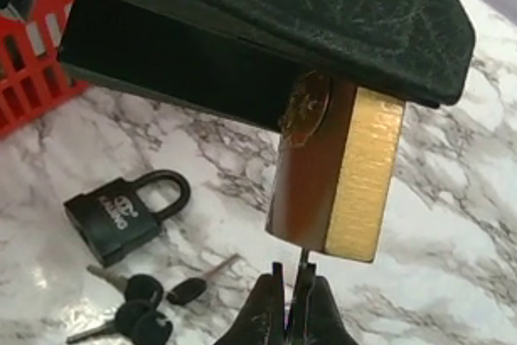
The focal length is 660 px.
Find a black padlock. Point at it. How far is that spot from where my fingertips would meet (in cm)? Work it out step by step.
Where the fingertips would meet: pixel (294, 293), depth ≈ 14.9 cm
Black padlock: pixel (111, 217), depth ≈ 47.5 cm
Forward = object depth − fingertip depth = 47.5 − 14.9 = 32.6 cm
Right of the fingertips ≈ -14.4 cm
Down from the fingertips ≈ -1.1 cm
Distance = √(forward² + right² + down²) = √(32.6² + (-14.4)² + (-1.1)²) = 35.7 cm
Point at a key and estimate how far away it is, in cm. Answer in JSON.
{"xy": [194, 286], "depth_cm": 47.1}
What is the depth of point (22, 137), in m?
0.531
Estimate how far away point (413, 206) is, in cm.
54.1
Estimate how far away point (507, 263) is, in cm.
52.5
